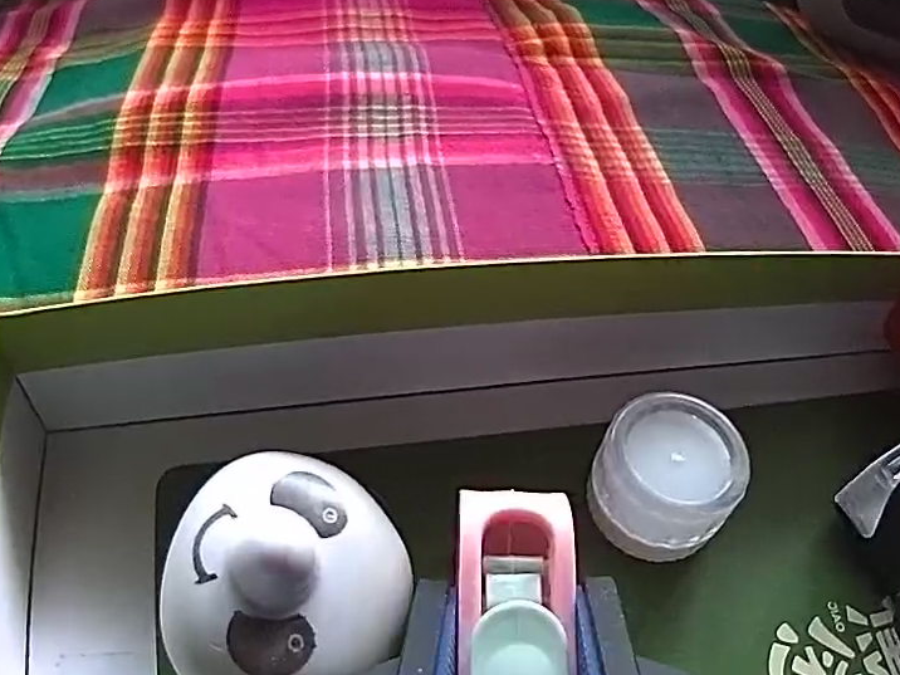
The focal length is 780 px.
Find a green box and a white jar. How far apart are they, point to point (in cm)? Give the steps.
Green box: at (259, 314), depth ≈ 12.9 cm
White jar: at (671, 477), depth ≈ 13.2 cm
Offset across the image ≈ 7.7 cm
Depth offset = 13.2 - 12.9 = 0.3 cm
Straight-line distance = √(offset across the image² + depth offset²) = √(7.7² + 0.3²) = 7.7 cm
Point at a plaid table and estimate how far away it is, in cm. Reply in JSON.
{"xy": [382, 116], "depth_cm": 21.5}
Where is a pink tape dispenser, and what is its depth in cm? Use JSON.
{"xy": [515, 636], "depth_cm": 10.7}
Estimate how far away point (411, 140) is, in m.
0.210
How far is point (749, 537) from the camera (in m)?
0.147
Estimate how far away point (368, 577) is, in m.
0.116
